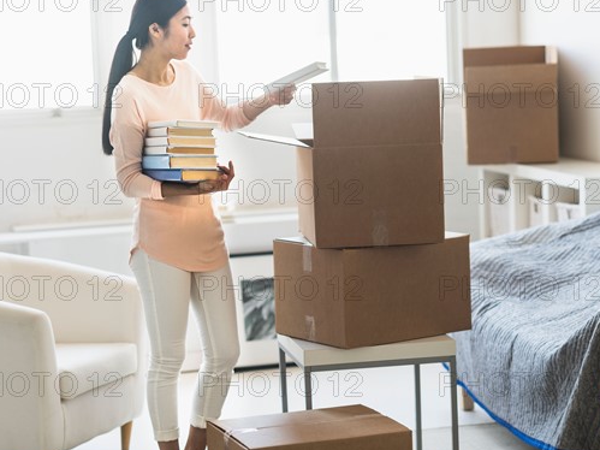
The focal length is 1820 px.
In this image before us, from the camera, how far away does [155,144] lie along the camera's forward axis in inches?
193

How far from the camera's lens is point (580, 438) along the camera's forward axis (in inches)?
200

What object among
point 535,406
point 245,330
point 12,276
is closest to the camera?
point 535,406

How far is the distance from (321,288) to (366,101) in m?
0.53

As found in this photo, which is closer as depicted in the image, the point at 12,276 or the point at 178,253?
the point at 178,253

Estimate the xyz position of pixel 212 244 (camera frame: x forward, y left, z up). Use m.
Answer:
(5.15, 0.25, -0.06)

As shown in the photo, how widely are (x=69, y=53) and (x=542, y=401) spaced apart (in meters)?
3.70

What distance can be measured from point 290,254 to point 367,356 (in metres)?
0.42

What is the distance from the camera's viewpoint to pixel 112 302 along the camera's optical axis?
6221 mm

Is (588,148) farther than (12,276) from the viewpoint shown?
Yes

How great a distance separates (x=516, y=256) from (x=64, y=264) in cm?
165

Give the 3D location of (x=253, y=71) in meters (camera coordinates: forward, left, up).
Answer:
(8.65, 0.22, 0.73)

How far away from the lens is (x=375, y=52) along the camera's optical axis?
886 cm

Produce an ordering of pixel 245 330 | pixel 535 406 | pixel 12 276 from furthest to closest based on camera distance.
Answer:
pixel 245 330 > pixel 12 276 > pixel 535 406

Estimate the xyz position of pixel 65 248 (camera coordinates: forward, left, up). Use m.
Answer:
(7.84, 1.01, -0.10)

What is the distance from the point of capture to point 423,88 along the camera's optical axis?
4.51m

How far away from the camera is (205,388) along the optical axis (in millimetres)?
5206

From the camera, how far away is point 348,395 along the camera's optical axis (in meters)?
7.21

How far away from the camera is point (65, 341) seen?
20.7 feet

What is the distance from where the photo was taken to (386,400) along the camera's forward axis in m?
7.04

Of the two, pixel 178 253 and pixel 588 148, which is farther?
pixel 588 148

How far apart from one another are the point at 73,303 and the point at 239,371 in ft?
6.13

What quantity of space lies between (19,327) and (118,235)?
2441 mm
